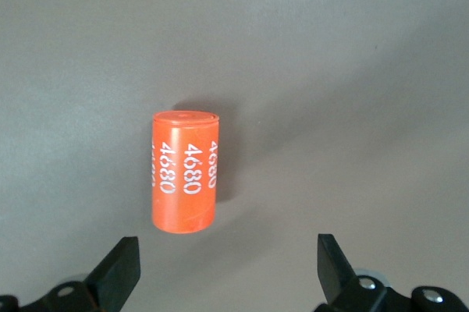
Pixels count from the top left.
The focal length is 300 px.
Q1. how much left or right till im lined up with the orange cylinder at (185, 146)
Report lengths in inches.
A1. 1.2 inches to the left

Q2. As seen by the hand camera, should the hand move up or down to line up on the orange cylinder at (185, 146)?
A2. Up

Q3. Given the gripper's current pointing direction, how far ahead of the fingertips is the orange cylinder at (185, 146)? Report lengths in inches.
A3. 1.5 inches

